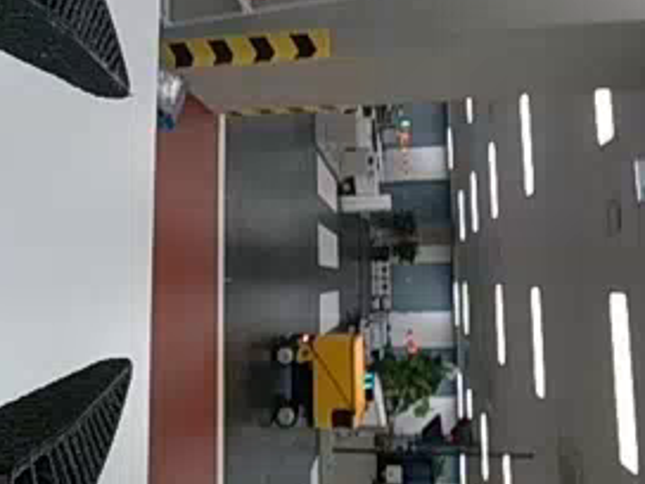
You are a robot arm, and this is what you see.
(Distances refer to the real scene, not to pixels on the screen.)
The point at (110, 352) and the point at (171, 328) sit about 2.26m from each other.
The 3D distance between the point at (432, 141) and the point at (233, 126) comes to 9.61m.
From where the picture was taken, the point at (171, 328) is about 2.67m away.
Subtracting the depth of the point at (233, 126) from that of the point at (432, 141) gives 8.86m.
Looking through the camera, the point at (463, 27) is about 2.10m away.
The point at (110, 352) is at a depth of 0.50m.
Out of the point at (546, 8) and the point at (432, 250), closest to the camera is the point at (546, 8).
